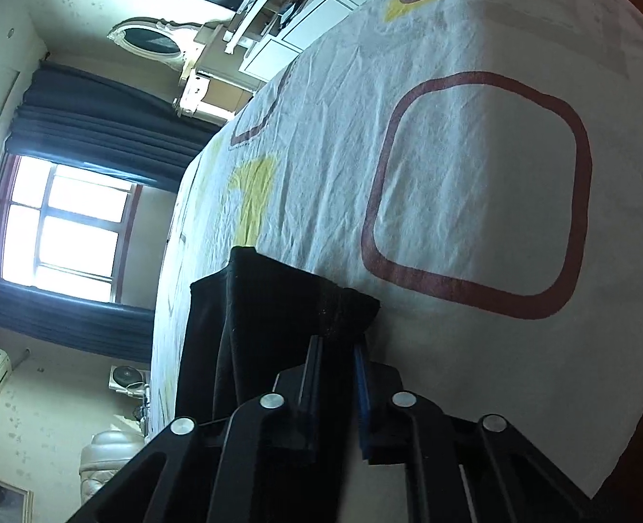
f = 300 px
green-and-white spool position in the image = not in view
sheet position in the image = (x=479, y=188)
